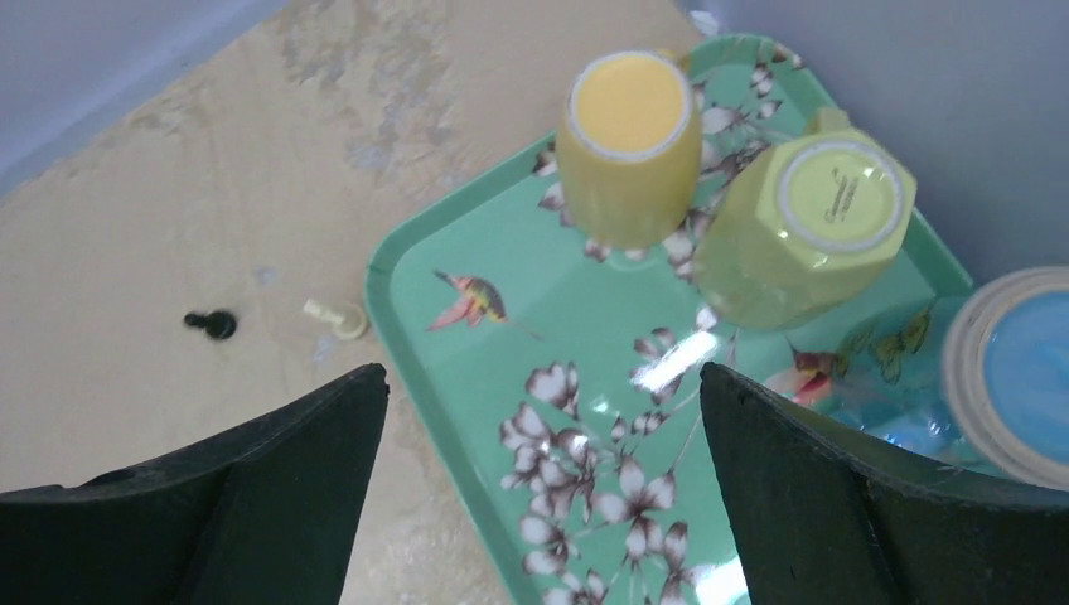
1. Measure the width of the mug located at x=629, y=132 from the image.
Options: 12 millimetres | 68 millimetres | 22 millimetres | 38 millimetres
68 millimetres
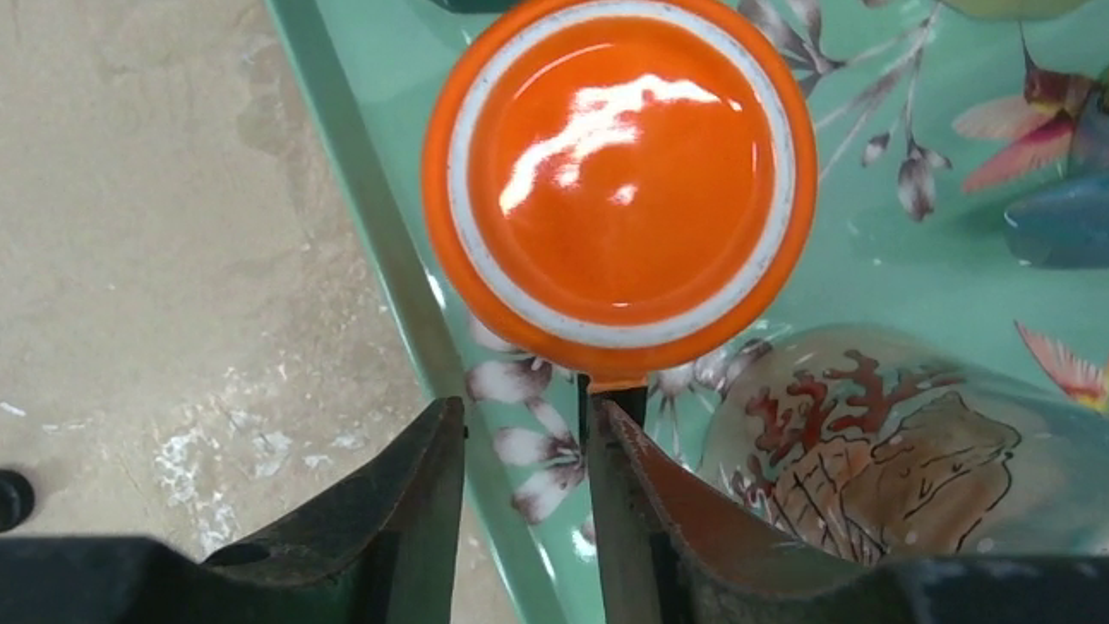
2. Measure the width of the orange cup from the image.
Options: 78 millimetres | 49 millimetres | 31 millimetres
78 millimetres
